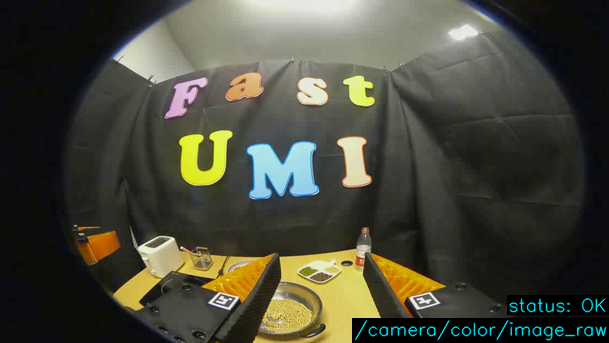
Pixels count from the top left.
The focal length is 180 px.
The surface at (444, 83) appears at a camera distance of 484 mm.
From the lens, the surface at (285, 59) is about 928 mm away.
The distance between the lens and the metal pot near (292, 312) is 360 mm.
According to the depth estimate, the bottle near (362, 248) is 594 mm from the camera.
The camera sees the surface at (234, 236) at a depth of 805 mm.
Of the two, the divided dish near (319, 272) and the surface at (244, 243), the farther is the surface at (244, 243).
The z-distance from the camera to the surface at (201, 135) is 821 mm.
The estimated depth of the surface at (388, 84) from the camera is 931 mm.
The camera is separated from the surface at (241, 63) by 875 mm.
